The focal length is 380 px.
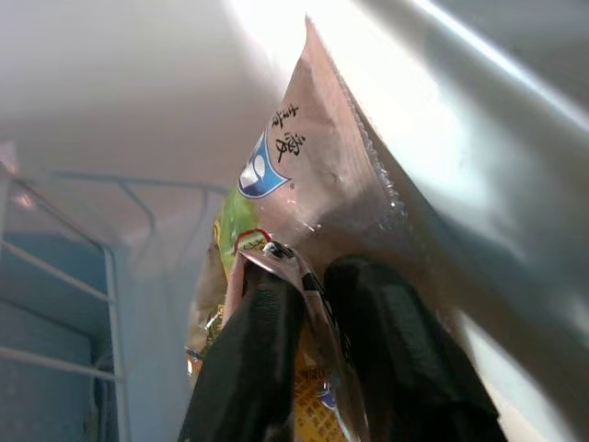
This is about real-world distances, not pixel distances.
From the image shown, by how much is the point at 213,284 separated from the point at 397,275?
7.8 centimetres

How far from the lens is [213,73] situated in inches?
8.93

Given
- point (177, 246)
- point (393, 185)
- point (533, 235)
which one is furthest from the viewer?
point (177, 246)

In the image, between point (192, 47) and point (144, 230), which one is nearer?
point (192, 47)

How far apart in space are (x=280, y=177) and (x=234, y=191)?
2.6 centimetres

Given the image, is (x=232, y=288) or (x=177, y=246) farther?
(x=177, y=246)

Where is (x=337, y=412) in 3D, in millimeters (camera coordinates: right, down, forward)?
(9, 44, 85)

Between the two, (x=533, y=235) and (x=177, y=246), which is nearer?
(x=533, y=235)

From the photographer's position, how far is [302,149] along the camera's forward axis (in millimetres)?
111

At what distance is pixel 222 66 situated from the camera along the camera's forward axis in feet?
0.74

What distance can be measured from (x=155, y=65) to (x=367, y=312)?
0.652ft

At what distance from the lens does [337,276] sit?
3.68 inches

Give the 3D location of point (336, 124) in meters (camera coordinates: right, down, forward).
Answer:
(0.010, -0.027, 0.103)

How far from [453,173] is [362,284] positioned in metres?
0.03

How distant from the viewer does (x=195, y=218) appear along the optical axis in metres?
0.28

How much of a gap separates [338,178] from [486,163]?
0.04 m

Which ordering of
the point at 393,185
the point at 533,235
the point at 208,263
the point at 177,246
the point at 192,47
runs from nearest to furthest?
the point at 533,235 < the point at 393,185 < the point at 208,263 < the point at 192,47 < the point at 177,246

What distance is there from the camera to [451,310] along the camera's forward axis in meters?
0.09

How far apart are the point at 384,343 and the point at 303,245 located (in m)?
0.05

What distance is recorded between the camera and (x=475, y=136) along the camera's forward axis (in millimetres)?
71

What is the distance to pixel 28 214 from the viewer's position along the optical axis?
25.9 centimetres

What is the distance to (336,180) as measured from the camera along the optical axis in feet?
0.34

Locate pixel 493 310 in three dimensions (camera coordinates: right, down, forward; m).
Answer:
(0.041, 0.019, 0.078)
